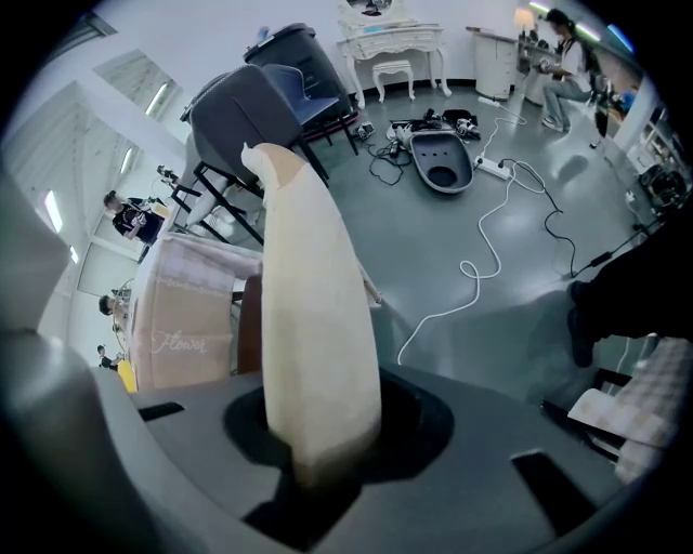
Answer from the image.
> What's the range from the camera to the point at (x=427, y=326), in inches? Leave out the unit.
23.9
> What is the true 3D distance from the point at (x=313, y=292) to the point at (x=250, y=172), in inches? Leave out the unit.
32.1
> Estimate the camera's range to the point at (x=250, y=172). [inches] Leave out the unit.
23.3
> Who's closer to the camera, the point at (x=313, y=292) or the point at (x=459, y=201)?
point at (x=313, y=292)
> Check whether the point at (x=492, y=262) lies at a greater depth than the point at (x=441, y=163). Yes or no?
no
